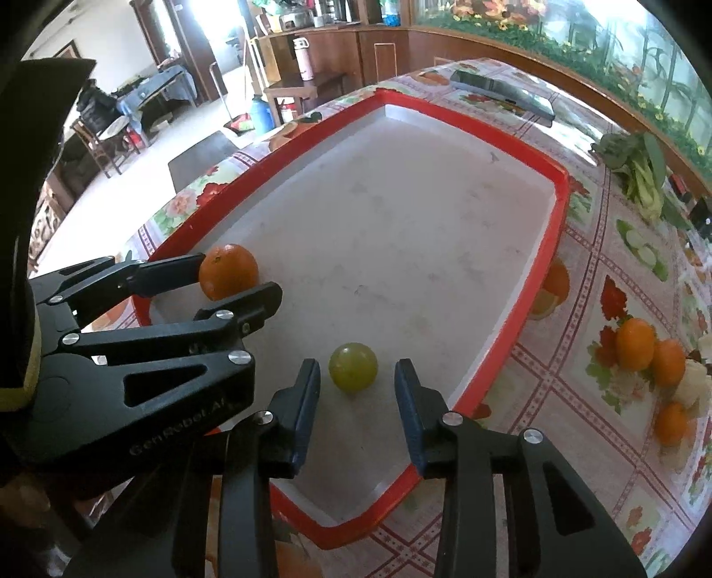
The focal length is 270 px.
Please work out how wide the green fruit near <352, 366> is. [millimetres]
23 millimetres
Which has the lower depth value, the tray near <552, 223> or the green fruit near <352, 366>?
the green fruit
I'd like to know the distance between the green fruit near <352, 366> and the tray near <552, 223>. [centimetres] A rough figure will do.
16 centimetres
